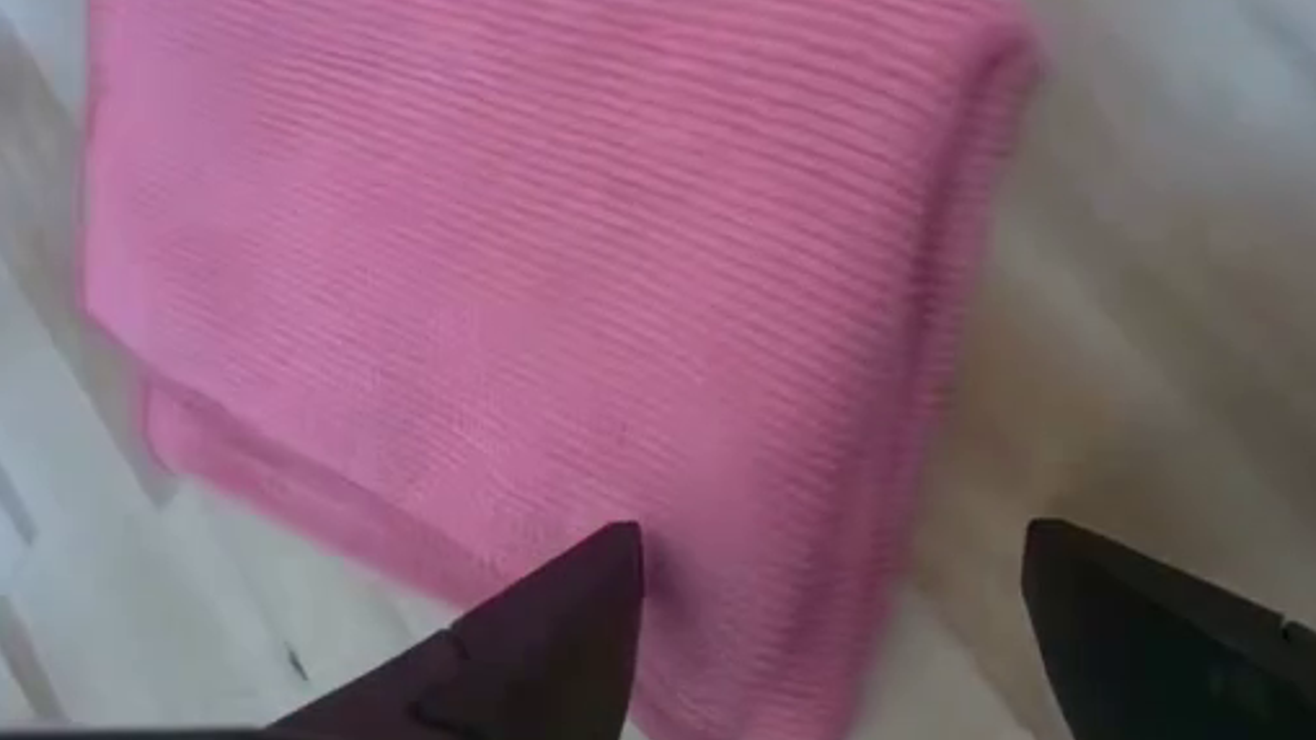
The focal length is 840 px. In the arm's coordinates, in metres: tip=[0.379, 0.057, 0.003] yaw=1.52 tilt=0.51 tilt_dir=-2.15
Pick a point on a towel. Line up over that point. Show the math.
Towel: pixel (536, 190)
Spot straight below the gripper: (835, 547)
Error right in the picture ≈ -0.043 m
Error up in the picture ≈ 0.047 m
Picture right, in the arm's axes = (cos(yaw), sin(yaw)) = (cos(1.52), sin(1.52)) = (0.051, 0.999)
Picture up, in the arm's axes = (-sin(yaw), cos(yaw)) = (-0.999, 0.051)
Move = error right × picture right + error up × picture up = -0.043 × (0.051, 0.999) + 0.047 × (-0.999, 0.051) = (-0.049, -0.041) m
Target = tip + move = (0.379, 0.057) + (-0.049, -0.041) = (0.330, 0.016) m
Length of the move = √((-0.049)² + (-0.041)²) = 0.064 m
Lined up already (within 0.02 m)? 0.064 ≥ 0.02, so no
